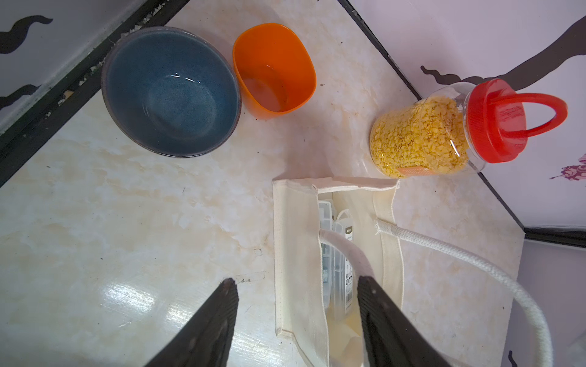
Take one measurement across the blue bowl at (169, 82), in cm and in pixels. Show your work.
Physical size ≈ 14.0 cm
Edge pixels: (128, 136), (215, 48)
Size in pixels = √((215 - 128)² + (136 - 48)²) = 124 px
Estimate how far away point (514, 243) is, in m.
0.647
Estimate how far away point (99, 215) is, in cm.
25.3
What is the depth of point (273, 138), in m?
0.349
